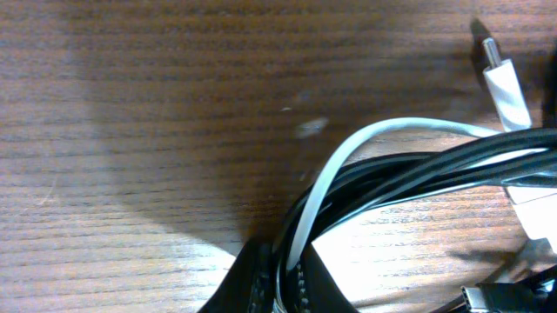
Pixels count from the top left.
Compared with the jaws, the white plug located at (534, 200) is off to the right.
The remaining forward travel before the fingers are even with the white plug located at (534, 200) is 0.6 cm.
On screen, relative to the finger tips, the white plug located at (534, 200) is higher.
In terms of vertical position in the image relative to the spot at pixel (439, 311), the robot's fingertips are further up.
